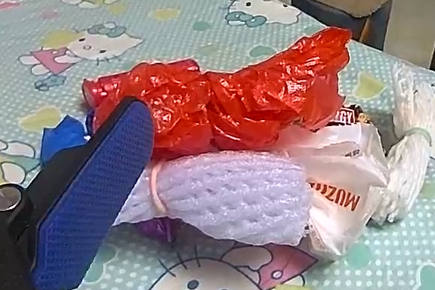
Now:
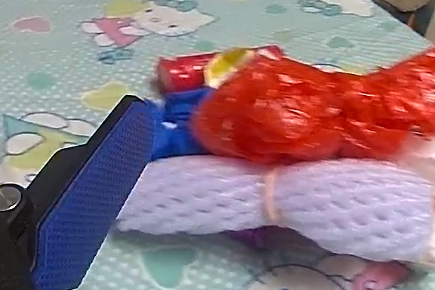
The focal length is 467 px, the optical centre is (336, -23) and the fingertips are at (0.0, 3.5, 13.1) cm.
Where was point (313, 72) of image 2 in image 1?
[186, 73]
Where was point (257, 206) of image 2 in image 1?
[145, 199]
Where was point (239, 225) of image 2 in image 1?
[133, 218]
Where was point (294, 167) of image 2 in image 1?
[174, 161]
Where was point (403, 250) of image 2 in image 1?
[276, 233]
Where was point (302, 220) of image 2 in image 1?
[181, 209]
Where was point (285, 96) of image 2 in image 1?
[156, 95]
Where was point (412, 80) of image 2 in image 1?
[277, 73]
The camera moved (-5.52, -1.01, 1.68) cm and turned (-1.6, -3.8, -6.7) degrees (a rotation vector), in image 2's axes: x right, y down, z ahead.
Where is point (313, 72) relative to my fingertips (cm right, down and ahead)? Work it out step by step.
Match in image 1: (186, 73)
Lens distortion: too large to triangulate
Depth by eye ≈ 21.2 cm
Right of the camera = (x − centre x) × depth / focal length = (313 − 336) × 21.2 / 467 = -1.0 cm
Down from the camera = (y − centre y) × depth / focal length = (72 − (-23)) × 21.2 / 467 = 4.3 cm
Offset = (right, down, depth) − fingertips = (-1.0, 4.3, 21.2) − (0.0, 3.5, 13.1) = (-1.0, 0.8, 8.1) cm
Is that point where the fingertips would close? no
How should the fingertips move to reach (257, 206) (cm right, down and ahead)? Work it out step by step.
Match in image 1: (145, 199)
Lens distortion: too large to triangulate
Depth by eye ≈ 18.4 cm
Right of the camera ≈ -3.5 cm
Down from the camera ≈ 10.0 cm
Offset = (right, down, depth) − fingertips = (-3.5, 10.0, 18.4) − (0.0, 3.5, 13.1) = (-3.5, 6.5, 5.3) cm
Is that point where the fingertips would close? no
